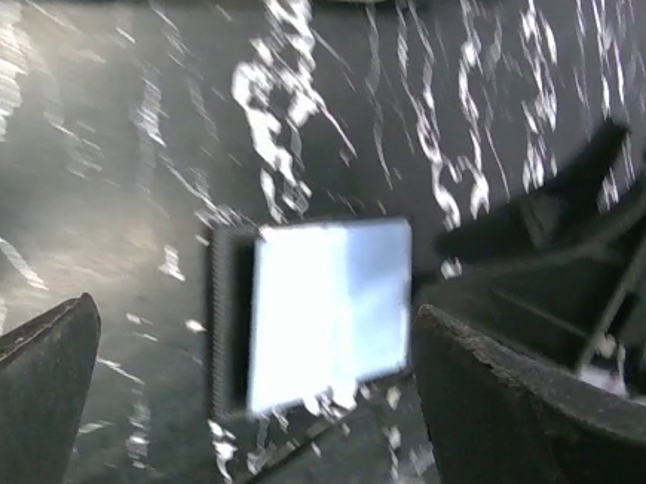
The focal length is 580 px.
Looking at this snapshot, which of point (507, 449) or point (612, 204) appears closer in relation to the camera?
point (507, 449)

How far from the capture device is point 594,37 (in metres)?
0.548

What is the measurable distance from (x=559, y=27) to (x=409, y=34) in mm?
196

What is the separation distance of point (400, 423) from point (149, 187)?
25.7cm

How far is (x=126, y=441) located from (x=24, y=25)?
189 mm

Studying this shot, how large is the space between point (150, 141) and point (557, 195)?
0.222 meters

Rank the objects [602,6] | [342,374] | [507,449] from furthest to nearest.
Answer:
[602,6]
[342,374]
[507,449]

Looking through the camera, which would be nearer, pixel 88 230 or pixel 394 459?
pixel 88 230

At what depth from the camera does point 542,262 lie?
282 mm

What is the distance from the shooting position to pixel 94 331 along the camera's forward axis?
0.142 meters

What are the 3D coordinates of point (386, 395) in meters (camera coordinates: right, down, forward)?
(0.043, 0.104, 0.404)

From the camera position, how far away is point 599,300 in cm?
28.0

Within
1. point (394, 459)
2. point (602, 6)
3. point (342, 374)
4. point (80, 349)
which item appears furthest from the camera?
point (602, 6)

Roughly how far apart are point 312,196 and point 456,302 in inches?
3.79

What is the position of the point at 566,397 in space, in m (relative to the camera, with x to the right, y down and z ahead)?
(0.035, 0.022, 0.088)

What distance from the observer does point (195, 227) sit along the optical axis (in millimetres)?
281

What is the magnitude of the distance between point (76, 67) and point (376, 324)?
0.751ft

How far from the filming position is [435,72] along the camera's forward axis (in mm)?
396

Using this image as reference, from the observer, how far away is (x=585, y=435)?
72mm

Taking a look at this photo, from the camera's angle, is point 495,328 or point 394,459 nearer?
point 495,328

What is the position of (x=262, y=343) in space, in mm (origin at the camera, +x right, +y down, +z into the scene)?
(-32, 53, 306)

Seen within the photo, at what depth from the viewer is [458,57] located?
0.412m

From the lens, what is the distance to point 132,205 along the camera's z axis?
10.08 inches
